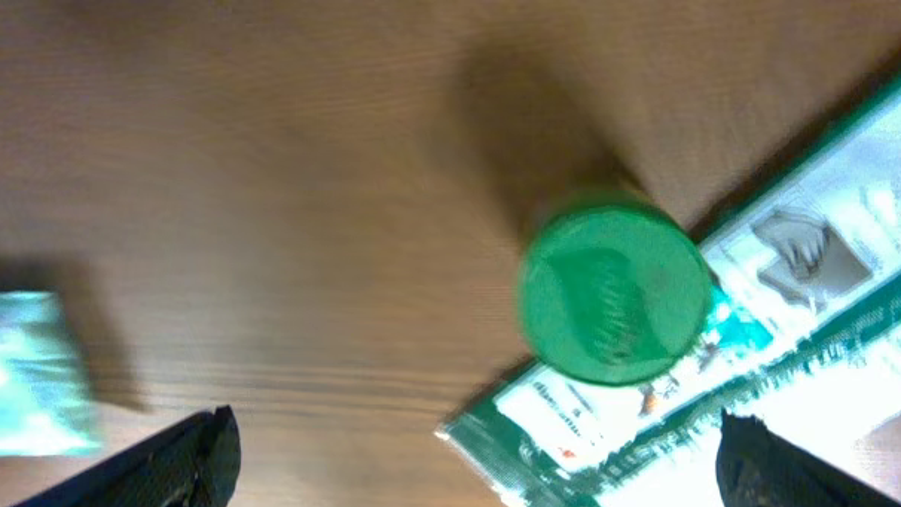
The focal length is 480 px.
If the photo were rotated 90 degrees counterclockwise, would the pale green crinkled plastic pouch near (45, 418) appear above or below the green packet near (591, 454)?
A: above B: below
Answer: B
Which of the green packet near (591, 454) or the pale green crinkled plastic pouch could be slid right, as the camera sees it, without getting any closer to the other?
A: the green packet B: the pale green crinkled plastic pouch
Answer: A
